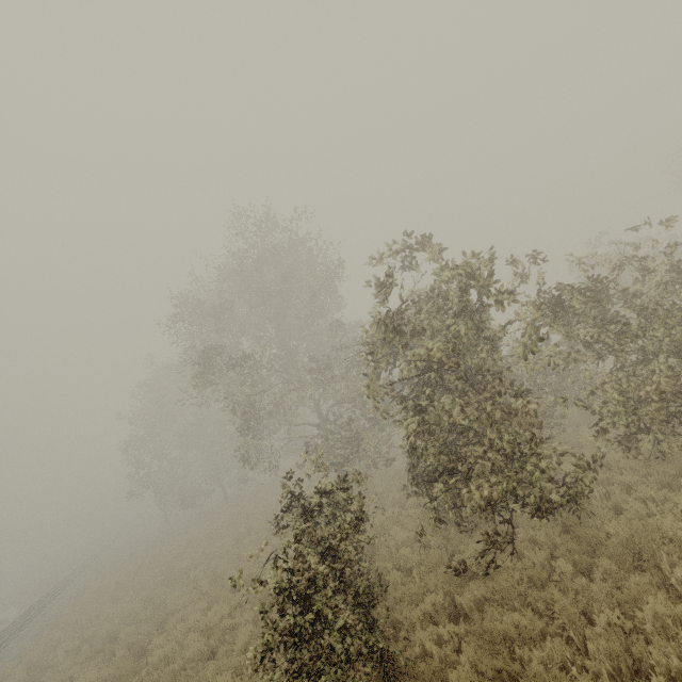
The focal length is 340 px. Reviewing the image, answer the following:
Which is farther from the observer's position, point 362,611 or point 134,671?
point 134,671

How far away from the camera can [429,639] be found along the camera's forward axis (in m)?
6.58

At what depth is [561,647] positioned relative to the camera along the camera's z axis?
17.0ft

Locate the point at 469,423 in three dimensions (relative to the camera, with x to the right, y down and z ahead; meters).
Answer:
(2.69, 1.73, 7.16)

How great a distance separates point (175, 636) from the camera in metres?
11.3

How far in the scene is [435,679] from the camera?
5672 millimetres

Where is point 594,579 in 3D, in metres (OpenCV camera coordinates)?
(4.70, 4.43, 6.34)

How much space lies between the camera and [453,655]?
5.84 m

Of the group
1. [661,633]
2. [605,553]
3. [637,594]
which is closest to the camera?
[661,633]

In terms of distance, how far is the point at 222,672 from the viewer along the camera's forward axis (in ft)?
26.2

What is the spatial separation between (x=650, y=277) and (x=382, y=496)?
12368 millimetres

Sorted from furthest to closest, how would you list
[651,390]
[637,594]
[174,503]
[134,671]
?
[174,503]
[134,671]
[651,390]
[637,594]

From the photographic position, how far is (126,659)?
456 inches

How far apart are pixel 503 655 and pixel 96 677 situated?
1269cm

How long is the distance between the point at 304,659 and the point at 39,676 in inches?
636

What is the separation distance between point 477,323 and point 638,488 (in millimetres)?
5566

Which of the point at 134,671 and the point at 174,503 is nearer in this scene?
the point at 134,671

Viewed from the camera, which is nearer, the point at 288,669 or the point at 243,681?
the point at 288,669

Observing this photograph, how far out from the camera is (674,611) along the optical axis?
469 centimetres

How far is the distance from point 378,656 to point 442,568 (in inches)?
112

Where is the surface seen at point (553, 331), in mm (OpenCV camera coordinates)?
(4664, -199, 7480)
